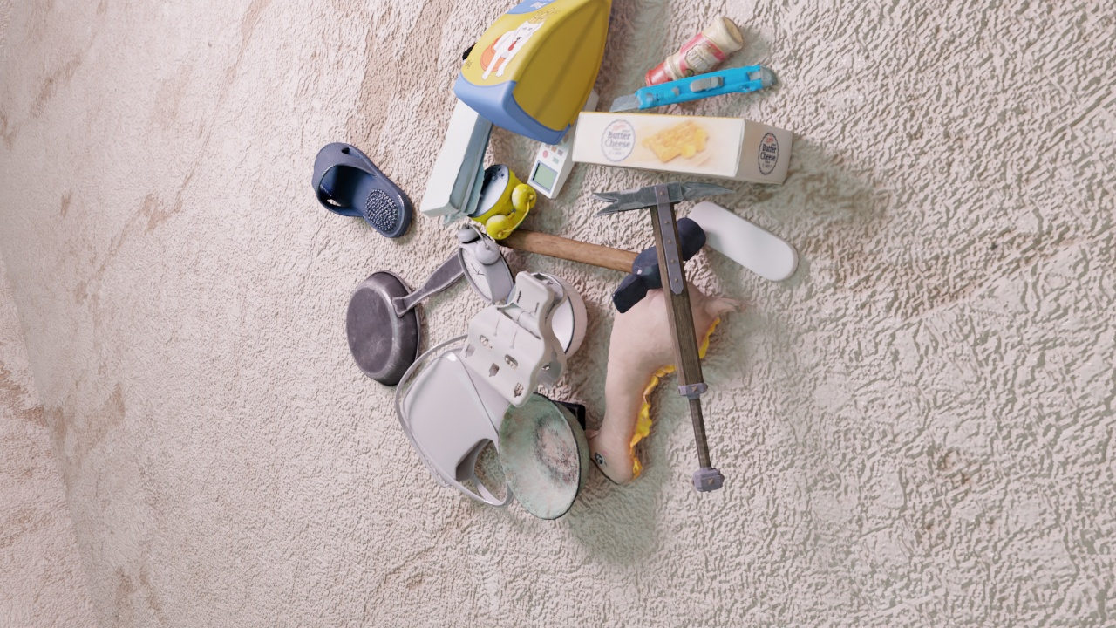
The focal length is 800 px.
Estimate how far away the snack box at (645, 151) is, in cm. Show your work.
Edges: (574, 131), (790, 156)
True span ≈ 23.0 cm
Span in the image = √((790 − 574)² + (156 − 131)²) = 217 px
Depth = focal length × true span / span in the image = 800 × 23.0 / 217 = 84.8 cm
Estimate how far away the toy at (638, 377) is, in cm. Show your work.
Edges: (716, 295), (604, 475)
True span ≈ 24.1 cm
Span in the image = √((716 − 604)² + (475 − 295)²) = 212 px
Depth = focal length × true span / span in the image = 800 × 24.1 / 212 = 90.9 cm
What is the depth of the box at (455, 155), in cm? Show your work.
Edges: (481, 115), (446, 222)
True span ≈ 14.7 cm
Span in the image = √((481 − 446)² + (222 − 115)²) = 113 px
Depth = focal length × true span / span in the image = 800 × 14.7 / 113 = 104.1 cm
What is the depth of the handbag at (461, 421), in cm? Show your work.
Edges: (418, 358), (509, 502)
True span ≈ 23.4 cm
Span in the image = √((509 − 418)² + (502 − 358)²) = 170 px
Depth = focal length × true span / span in the image = 800 × 23.4 / 170 = 110.1 cm
